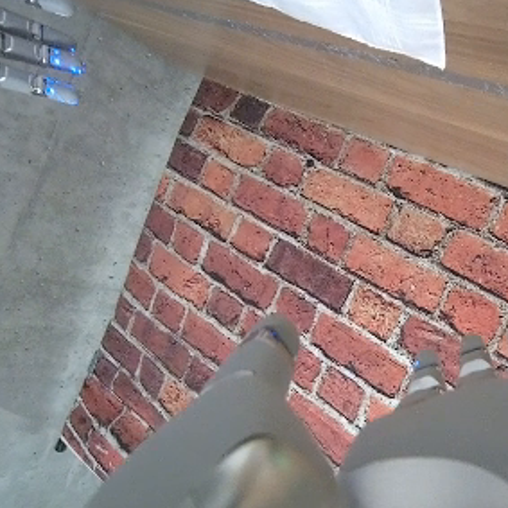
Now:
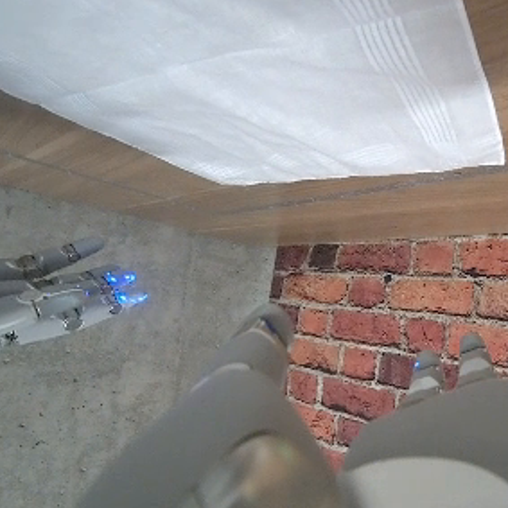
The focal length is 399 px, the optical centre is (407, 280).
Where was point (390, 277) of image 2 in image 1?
[312, 162]
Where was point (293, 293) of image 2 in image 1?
[204, 138]
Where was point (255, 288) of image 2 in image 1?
[166, 116]
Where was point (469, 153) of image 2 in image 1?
[404, 33]
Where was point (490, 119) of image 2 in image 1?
out of view
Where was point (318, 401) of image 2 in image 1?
[198, 263]
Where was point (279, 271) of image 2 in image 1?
[196, 108]
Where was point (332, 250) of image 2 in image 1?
[262, 108]
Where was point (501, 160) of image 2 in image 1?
[441, 62]
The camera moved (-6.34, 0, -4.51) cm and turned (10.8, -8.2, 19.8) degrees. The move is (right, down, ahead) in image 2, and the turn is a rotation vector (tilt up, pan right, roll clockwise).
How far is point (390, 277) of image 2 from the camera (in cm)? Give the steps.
Match in image 1: (312, 162)
Lens distortion: small, but non-square pixels can throw off triangulation
Depth ≈ 81.0 cm
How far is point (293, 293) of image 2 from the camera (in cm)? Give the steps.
Match in image 1: (204, 138)
Lens distortion: small, but non-square pixels can throw off triangulation
Depth ≈ 96.1 cm
